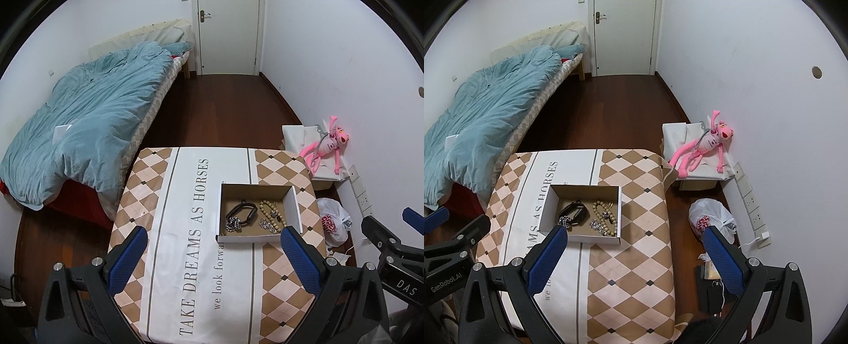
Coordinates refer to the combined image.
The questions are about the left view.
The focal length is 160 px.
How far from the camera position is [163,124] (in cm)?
133.7

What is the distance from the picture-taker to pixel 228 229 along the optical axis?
1.214ft

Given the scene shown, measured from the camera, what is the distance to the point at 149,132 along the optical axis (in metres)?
1.276

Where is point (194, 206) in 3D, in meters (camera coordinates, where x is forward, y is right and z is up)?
(0.411, -0.048, -0.068)

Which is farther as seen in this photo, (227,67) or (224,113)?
(227,67)

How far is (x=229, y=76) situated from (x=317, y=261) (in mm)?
2490

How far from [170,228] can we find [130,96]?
0.568 meters

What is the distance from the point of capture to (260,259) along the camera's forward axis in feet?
1.079

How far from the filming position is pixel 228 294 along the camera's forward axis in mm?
285

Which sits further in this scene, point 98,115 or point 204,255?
point 98,115

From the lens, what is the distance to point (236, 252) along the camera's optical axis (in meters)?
0.340

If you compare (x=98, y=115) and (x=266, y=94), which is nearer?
(x=98, y=115)

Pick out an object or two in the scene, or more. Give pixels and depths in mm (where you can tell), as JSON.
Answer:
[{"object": "counter", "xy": [159, 198], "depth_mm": 424}, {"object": "silver chain", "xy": [233, 224]}, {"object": "black band", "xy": [242, 210]}]

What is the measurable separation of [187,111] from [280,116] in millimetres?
902

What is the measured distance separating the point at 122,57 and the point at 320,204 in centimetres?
220.2

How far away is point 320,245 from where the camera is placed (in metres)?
0.330

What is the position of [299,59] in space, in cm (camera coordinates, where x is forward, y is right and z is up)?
(96.6, 74.9, 104.2)

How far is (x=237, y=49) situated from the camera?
1.705 metres
